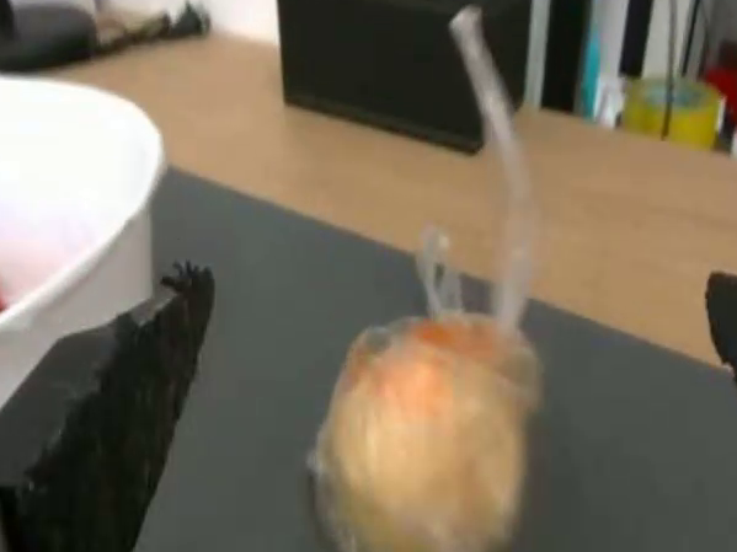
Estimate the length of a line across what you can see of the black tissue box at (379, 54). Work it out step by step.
Physical span ~ 22.4 cm
Endpoints: (281, 50), (526, 60)
Apparent span = sqrt((526 - 281)**2 + (60 - 50)**2) = 245 px
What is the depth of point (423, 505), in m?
0.21
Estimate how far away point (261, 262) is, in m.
0.37
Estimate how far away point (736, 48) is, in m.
2.42
